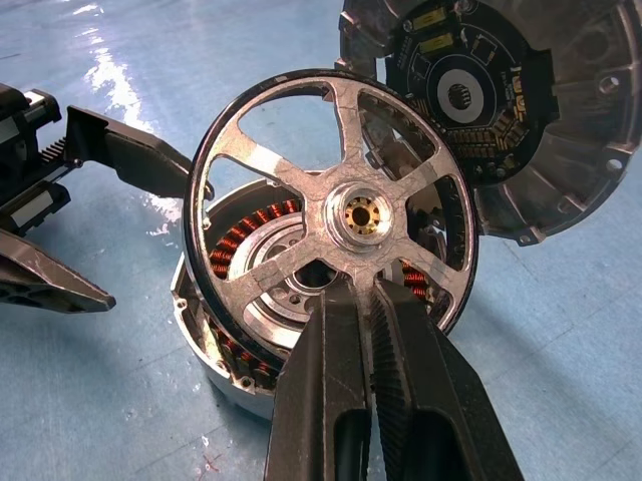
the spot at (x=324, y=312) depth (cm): 8.0
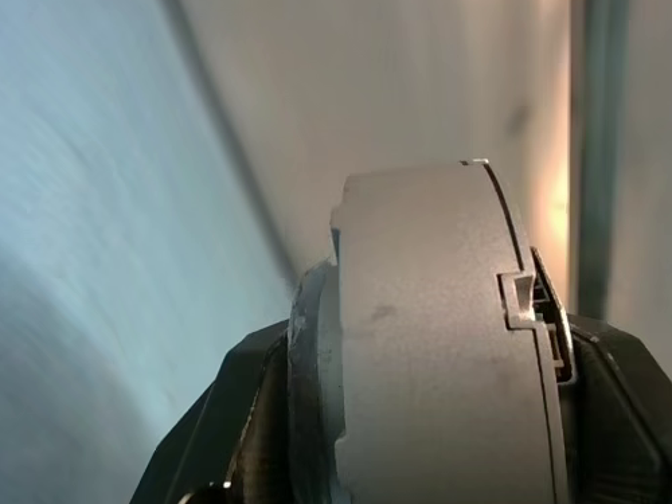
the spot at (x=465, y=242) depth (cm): 7.8
